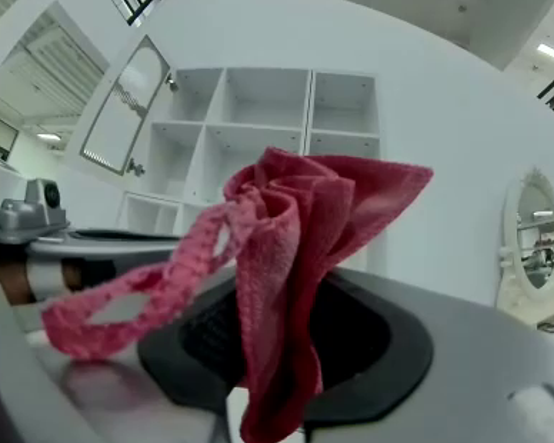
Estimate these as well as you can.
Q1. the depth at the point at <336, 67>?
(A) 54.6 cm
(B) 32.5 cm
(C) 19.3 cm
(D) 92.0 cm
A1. D

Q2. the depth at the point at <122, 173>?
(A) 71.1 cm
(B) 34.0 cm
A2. A

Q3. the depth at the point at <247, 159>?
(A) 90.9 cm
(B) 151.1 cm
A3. A

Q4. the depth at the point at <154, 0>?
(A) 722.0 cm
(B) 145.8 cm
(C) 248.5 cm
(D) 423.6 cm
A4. B

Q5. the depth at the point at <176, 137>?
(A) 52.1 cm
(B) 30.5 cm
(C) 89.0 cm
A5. C

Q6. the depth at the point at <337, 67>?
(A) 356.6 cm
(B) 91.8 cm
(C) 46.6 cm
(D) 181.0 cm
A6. B

